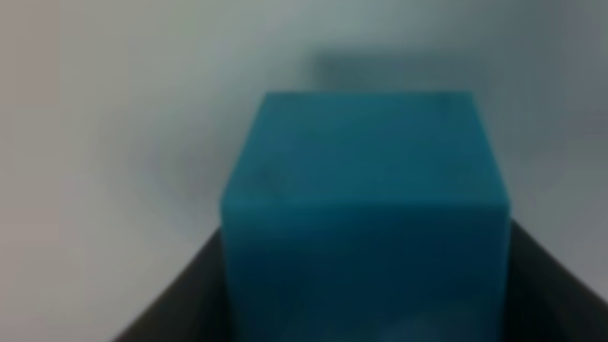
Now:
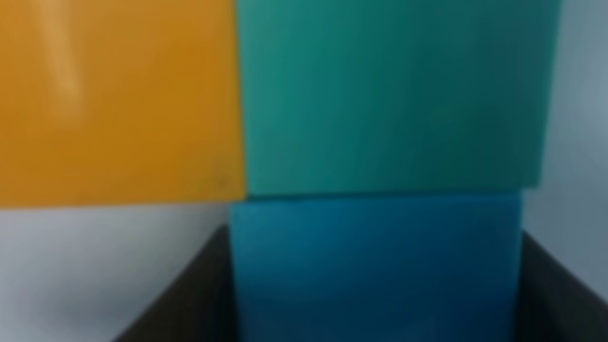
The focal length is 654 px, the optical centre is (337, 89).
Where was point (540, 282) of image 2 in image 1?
moved
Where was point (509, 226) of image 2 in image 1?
moved
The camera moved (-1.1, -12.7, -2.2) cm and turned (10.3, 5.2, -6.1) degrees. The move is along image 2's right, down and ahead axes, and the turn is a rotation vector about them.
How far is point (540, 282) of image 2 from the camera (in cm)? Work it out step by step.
In image 1: it moved, so can't triangulate
Estimated depth ~ 10.6 cm
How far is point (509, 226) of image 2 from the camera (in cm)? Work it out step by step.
In image 1: it moved, so can't triangulate
Estimated depth ~ 10.3 cm
